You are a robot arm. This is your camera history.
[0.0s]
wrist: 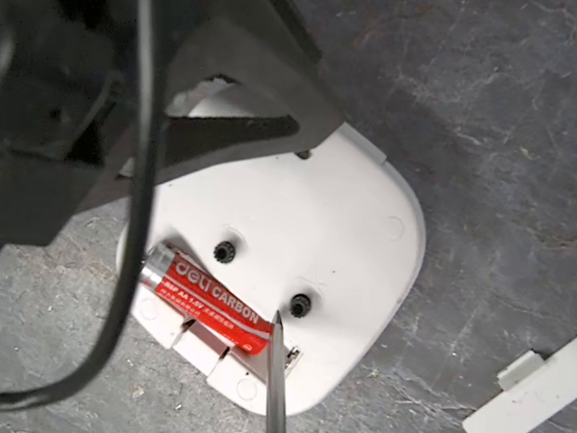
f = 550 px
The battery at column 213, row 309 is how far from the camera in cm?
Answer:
Depth: 18.0 centimeters.
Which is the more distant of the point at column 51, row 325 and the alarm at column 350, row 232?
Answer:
That's the point at column 51, row 325.
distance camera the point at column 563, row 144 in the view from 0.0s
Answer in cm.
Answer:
Looks like 19.4 centimeters.
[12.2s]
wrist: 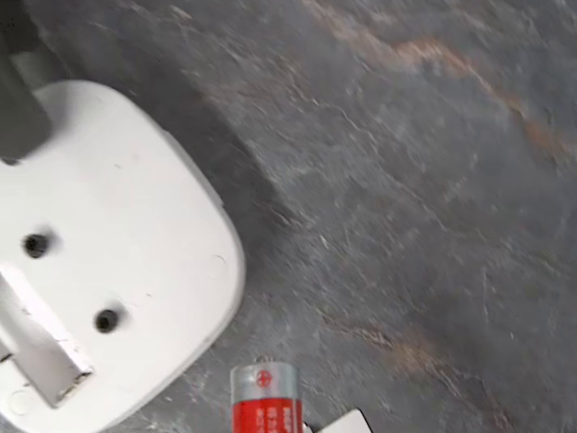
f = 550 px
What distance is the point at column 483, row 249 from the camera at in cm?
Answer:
22.4 centimeters, roughly.
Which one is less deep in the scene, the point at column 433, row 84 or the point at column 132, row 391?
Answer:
I'd say the point at column 132, row 391.
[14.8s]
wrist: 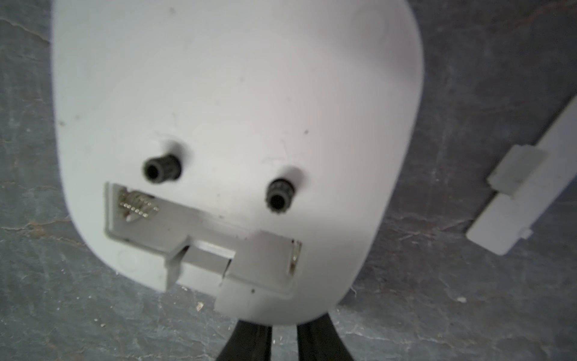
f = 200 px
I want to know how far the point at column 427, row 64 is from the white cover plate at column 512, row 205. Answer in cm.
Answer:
approx 6.1 centimeters
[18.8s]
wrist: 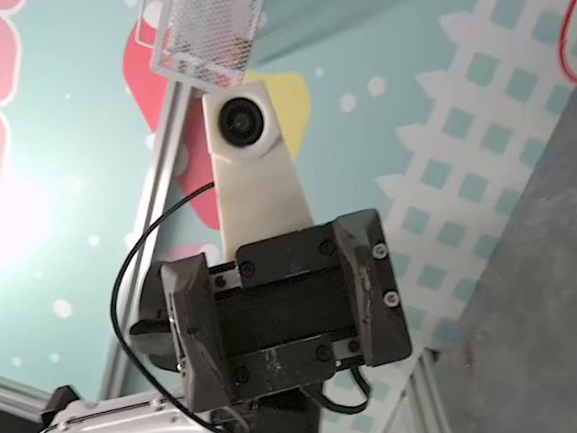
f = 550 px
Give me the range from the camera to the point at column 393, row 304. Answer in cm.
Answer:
About 23.2 centimeters.
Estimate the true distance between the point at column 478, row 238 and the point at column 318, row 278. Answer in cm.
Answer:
Roughly 48.9 centimeters.
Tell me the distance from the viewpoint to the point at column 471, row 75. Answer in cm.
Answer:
It's 66.2 centimeters away.
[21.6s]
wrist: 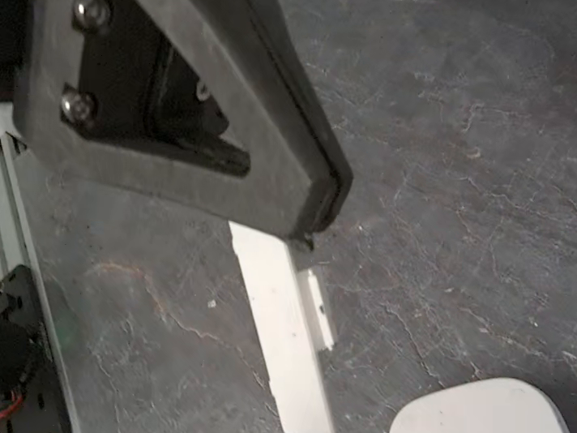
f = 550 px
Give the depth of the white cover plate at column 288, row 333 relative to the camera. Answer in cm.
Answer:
Somewhere near 12.1 centimeters.
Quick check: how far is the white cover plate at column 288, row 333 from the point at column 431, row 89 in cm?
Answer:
34.7 centimeters
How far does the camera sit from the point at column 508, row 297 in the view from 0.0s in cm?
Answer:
I'd estimate 19.8 centimeters.
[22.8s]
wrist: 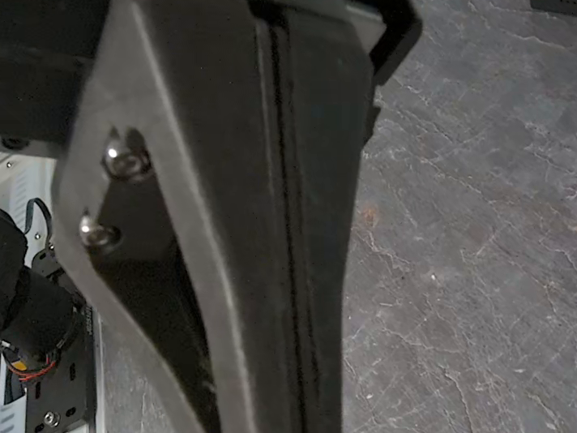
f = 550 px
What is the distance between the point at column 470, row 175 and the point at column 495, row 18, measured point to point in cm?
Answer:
Around 14.2 centimeters.
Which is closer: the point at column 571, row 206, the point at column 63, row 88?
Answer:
The point at column 63, row 88 is nearer the lens.
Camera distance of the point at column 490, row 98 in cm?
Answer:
The camera is 42.8 centimeters from the point at column 490, row 98.
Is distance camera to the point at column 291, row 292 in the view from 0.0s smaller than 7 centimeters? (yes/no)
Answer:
no
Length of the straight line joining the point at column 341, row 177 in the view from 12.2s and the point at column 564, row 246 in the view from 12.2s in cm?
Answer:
Roughly 9.8 centimeters.
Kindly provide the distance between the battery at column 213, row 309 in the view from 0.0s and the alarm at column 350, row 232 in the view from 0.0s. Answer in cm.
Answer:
approx 5.2 centimeters
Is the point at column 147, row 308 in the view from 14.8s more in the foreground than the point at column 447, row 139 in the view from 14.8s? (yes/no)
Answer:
no
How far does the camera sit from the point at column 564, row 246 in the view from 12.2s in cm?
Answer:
Around 23.0 centimeters.
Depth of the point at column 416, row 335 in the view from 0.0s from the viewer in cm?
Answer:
About 20.5 centimeters from the camera.
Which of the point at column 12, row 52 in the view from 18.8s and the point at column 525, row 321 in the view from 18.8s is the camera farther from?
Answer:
I think the point at column 12, row 52 in the view from 18.8s.
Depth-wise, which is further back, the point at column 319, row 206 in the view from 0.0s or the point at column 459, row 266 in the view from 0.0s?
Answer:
I'd go with the point at column 459, row 266 in the view from 0.0s.
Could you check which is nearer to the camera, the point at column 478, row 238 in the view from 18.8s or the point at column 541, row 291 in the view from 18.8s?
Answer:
The point at column 541, row 291 in the view from 18.8s.
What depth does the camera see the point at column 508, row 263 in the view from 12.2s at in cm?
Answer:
That's 22.5 centimeters.
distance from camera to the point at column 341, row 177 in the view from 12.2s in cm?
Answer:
21.8 centimeters from the camera.
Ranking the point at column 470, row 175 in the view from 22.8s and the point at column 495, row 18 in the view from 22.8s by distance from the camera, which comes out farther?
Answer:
That's the point at column 495, row 18 in the view from 22.8s.
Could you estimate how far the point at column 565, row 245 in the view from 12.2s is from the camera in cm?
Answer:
It's roughly 23.0 centimeters from the lens.
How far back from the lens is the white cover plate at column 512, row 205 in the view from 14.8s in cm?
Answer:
Somewhere near 7.7 centimeters.
